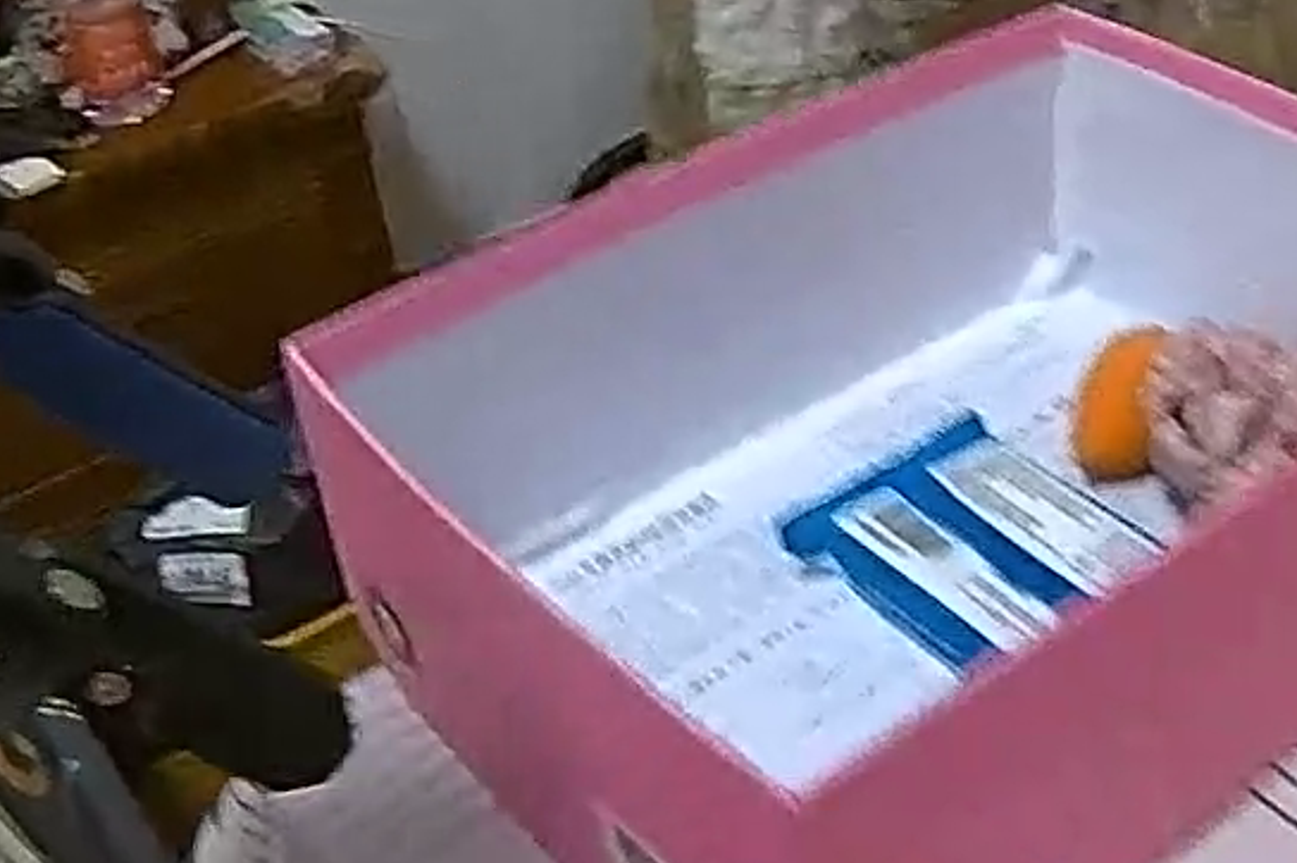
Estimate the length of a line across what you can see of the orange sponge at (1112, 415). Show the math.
Physical size ≈ 4.6 cm
Endpoints: (1104, 481), (1124, 332)
Size in pixels = √((1124 - 1104)² + (481 - 332)²) = 150 px
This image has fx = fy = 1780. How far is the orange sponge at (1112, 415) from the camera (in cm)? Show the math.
Distance = focal length × physical size / size in pixels = 1780 × 4.6 / 150 = 54.6 cm
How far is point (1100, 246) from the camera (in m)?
0.60
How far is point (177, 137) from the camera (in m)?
1.13
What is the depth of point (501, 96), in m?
1.71
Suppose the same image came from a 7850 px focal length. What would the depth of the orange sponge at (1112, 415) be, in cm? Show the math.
Distance = focal length × physical size / size in pixels = 7850 × 4.6 / 150 = 240.7 cm
